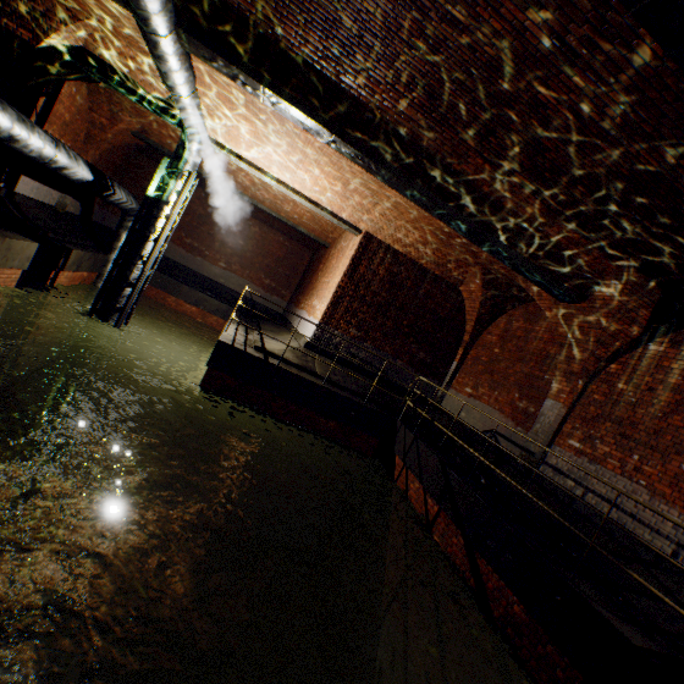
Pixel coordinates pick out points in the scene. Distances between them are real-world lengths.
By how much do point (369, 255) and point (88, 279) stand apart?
9755mm

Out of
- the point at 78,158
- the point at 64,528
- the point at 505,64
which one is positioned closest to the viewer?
the point at 505,64

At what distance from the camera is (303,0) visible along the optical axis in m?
4.72

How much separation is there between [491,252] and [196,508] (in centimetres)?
907

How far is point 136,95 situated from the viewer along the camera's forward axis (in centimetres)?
1016

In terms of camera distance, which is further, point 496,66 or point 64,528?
point 64,528

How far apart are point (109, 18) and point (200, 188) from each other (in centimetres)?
1224

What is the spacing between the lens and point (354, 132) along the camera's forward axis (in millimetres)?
6477

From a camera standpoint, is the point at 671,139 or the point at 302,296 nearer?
the point at 671,139

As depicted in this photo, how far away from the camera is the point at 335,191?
1052 centimetres

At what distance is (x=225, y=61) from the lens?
6.08 meters

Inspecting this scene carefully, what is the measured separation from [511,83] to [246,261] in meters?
17.9

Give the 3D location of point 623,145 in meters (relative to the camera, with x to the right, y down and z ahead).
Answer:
(3.08, -2.15, 4.18)

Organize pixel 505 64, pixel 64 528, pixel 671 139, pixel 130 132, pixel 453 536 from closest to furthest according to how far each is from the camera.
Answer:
pixel 671 139
pixel 505 64
pixel 453 536
pixel 64 528
pixel 130 132

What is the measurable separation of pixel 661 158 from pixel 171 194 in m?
10.2

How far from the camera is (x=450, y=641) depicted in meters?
5.92

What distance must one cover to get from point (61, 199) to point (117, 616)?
13.7 m

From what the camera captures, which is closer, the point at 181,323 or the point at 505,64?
the point at 505,64

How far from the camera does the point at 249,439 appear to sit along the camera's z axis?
972cm

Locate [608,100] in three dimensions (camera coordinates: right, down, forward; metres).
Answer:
(2.58, -2.33, 3.70)

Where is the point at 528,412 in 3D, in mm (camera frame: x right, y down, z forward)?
(4657, 1753, 9508)

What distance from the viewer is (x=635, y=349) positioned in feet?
25.3

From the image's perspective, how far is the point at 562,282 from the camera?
312 inches
